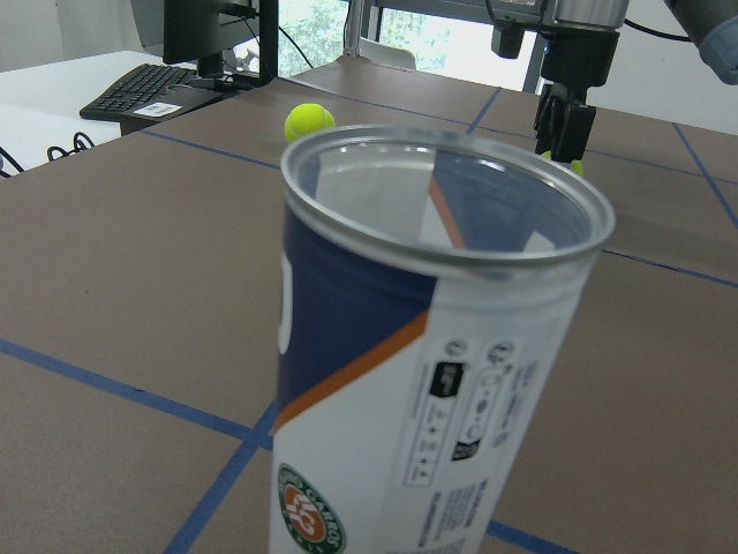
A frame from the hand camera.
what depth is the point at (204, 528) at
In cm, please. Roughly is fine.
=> Estimated at 27 cm.
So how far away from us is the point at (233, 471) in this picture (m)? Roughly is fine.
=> 0.30 m or so.
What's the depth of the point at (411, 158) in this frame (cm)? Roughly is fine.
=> It's roughly 16 cm from the lens.
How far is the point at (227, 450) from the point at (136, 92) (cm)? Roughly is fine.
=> Straight line: 104 cm.
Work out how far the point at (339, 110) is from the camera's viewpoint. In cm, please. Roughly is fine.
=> Maybe 94 cm.
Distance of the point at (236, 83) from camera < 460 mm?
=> nope
